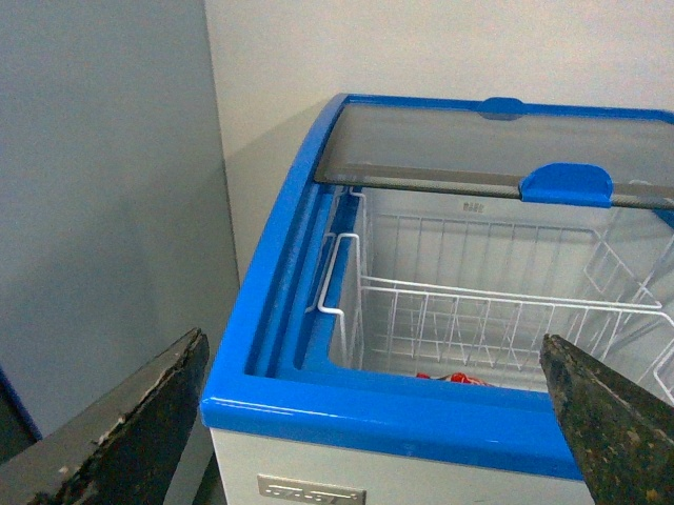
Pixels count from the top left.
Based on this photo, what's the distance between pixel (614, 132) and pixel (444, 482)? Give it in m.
0.563 meters
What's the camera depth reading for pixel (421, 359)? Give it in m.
0.700 meters
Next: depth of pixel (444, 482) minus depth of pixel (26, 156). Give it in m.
-0.149 meters
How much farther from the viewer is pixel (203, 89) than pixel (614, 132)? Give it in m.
0.122 meters
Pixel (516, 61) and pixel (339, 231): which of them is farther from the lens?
Pixel (516, 61)
